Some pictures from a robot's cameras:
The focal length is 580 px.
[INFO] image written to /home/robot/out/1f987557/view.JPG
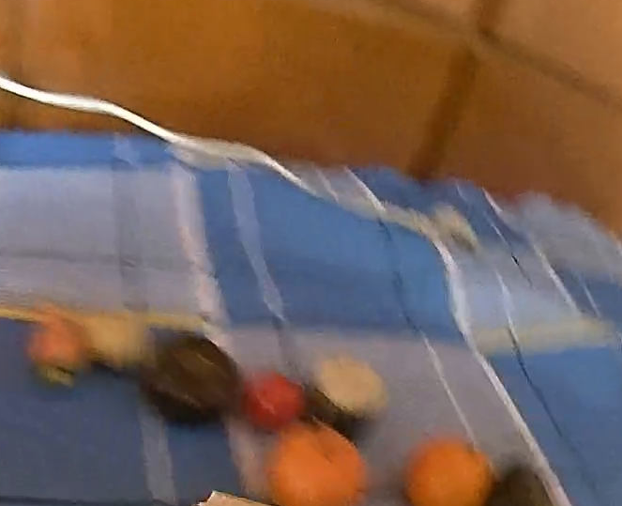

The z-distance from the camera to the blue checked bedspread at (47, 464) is 190 millimeters.
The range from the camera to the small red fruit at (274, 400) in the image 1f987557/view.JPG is 237 millimeters.
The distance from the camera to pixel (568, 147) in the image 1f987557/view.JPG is 597 millimeters.
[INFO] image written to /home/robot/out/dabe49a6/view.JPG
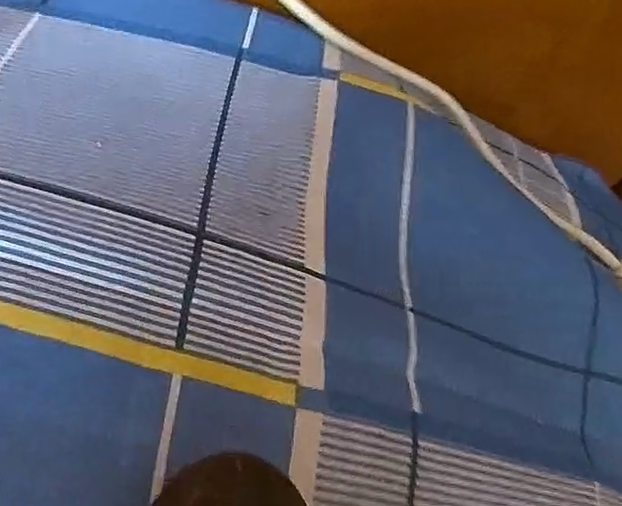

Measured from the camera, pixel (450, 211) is 234 millimeters away.
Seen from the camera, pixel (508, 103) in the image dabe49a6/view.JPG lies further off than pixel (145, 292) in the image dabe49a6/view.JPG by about 183 millimeters.
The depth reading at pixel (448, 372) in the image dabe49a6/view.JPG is 194 millimeters.
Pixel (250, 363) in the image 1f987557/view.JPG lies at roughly 277 millimeters from the camera.
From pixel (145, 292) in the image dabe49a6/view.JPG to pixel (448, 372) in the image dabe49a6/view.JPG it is 105 millimeters.
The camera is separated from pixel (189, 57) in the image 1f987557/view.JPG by 433 millimeters.
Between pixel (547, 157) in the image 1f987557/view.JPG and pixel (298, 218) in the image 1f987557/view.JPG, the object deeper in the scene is pixel (547, 157) in the image 1f987557/view.JPG.
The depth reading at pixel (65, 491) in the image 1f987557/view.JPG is 184 millimeters.
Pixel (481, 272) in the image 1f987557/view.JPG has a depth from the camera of 384 millimeters.
